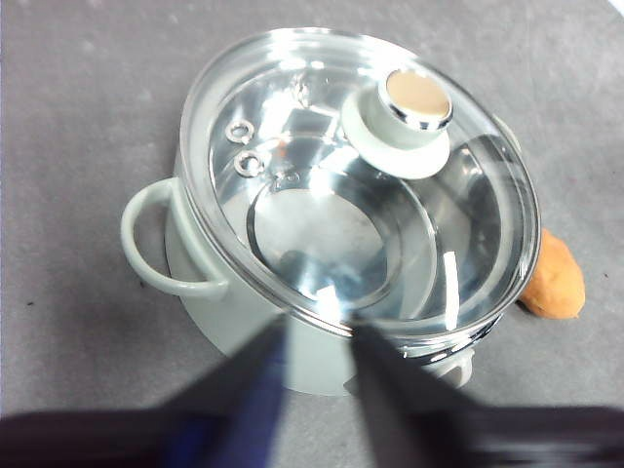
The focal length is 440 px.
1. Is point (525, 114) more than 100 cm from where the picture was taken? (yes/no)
no
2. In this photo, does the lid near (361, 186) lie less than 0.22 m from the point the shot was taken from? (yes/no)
no
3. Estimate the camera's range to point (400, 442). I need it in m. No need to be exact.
0.08 m
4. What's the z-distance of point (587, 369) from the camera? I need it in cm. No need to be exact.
43 cm
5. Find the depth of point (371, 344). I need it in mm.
105 mm
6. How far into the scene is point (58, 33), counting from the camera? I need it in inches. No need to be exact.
17 in
